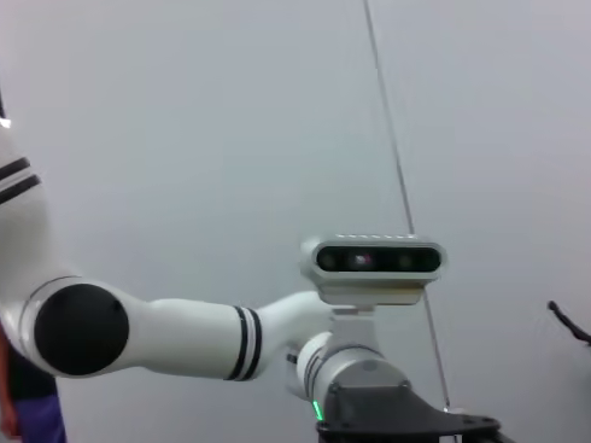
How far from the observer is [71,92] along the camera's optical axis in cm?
76.4

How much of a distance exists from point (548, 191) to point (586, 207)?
46 millimetres

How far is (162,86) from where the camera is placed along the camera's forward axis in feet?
2.524

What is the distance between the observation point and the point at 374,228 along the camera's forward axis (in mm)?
776

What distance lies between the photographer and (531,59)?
2.616 feet

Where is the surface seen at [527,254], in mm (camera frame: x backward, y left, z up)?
(-785, -250, -35)

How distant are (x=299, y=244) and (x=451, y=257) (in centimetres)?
16.4

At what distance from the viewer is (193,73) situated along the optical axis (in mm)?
772

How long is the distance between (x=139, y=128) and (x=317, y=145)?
186 mm

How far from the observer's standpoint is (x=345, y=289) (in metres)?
0.521

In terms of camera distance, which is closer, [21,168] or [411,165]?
[21,168]

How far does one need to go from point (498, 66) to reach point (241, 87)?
27.7 centimetres

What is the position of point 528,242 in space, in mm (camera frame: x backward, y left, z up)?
(-786, -252, -22)

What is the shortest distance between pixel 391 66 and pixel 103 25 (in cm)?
30.3

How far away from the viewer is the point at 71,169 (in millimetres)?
759

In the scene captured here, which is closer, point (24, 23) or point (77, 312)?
point (77, 312)

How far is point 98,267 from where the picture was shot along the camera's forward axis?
75.5cm

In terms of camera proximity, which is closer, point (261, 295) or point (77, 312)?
point (77, 312)

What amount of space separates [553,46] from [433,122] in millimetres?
156

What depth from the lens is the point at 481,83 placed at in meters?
0.792

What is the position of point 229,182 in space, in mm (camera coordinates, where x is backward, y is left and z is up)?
(-768, 69, 40)
